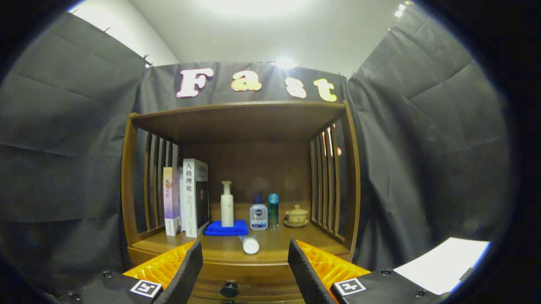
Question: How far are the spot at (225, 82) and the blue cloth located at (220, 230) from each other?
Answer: roughly 44.7 inches

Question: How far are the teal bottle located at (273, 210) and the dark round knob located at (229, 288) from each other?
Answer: roughly 13.5 inches

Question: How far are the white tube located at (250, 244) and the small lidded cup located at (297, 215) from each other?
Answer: roughly 10.4 inches

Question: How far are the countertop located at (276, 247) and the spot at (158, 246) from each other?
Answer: roughly 12.0 inches

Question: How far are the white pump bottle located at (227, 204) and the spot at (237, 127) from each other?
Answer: roughly 11.3 inches

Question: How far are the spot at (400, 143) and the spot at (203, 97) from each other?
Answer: roughly 52.5 inches

